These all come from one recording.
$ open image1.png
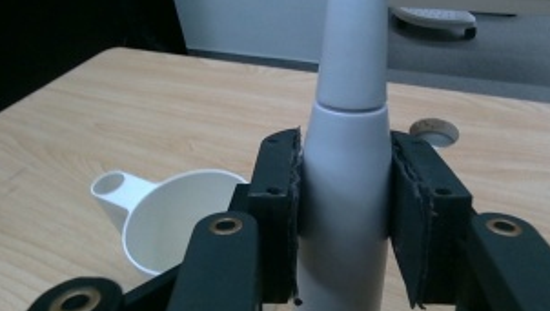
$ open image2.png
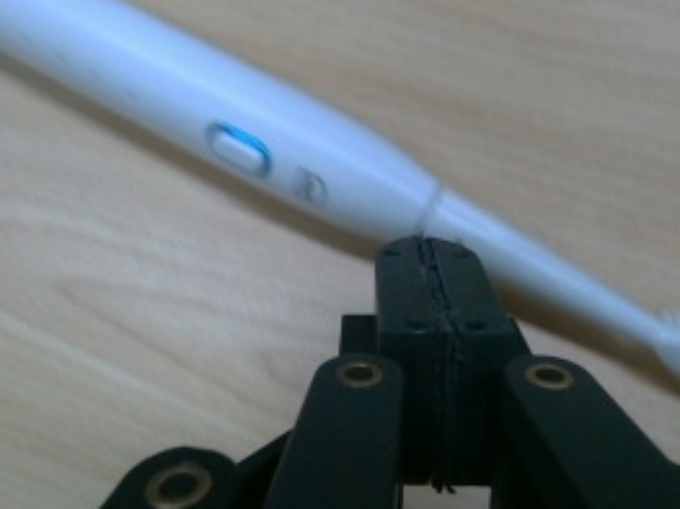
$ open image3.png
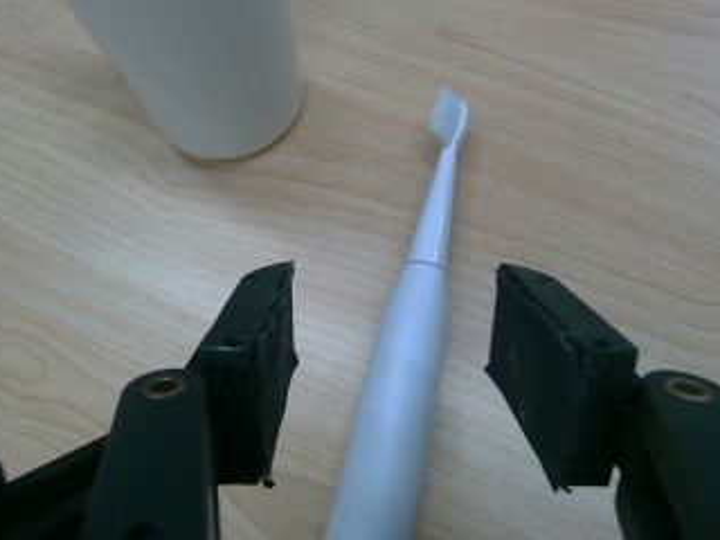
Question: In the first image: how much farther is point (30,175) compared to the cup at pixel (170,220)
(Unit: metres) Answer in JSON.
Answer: {"result_m": 0.185}

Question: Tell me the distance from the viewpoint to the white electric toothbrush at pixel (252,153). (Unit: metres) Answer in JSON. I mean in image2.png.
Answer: {"result_m": 0.125}

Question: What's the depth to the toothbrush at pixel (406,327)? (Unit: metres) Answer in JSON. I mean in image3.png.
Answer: {"result_m": 0.161}

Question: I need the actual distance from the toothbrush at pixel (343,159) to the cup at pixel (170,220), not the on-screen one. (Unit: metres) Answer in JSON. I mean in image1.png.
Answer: {"result_m": 0.197}

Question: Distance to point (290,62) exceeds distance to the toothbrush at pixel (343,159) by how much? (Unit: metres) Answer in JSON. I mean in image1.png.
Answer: {"result_m": 1.565}

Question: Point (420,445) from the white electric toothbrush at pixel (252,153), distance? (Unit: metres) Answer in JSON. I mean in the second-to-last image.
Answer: {"result_m": 0.074}

